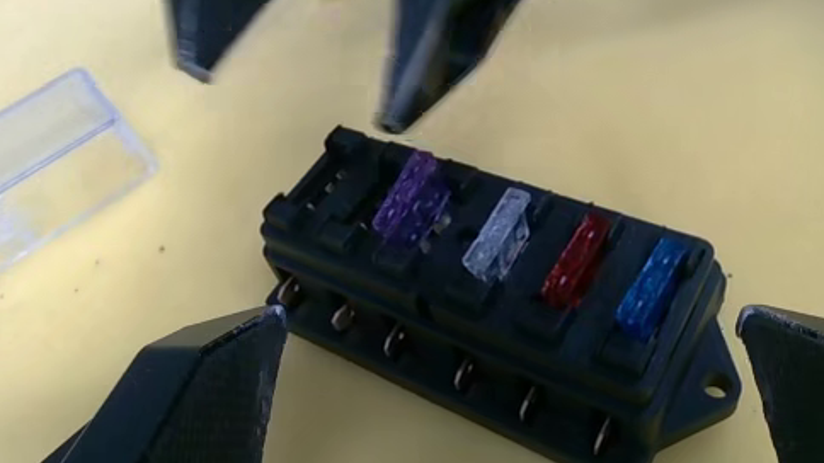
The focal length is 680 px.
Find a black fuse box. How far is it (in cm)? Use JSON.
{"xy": [560, 382], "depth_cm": 12.5}
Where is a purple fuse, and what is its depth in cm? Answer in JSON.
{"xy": [412, 206], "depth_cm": 14.2}
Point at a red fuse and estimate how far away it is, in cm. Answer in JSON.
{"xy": [569, 280], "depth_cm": 12.7}
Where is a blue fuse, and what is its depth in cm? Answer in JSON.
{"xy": [644, 305], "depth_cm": 12.1}
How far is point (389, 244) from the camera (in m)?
0.14
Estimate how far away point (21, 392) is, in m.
0.17
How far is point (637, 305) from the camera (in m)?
0.12
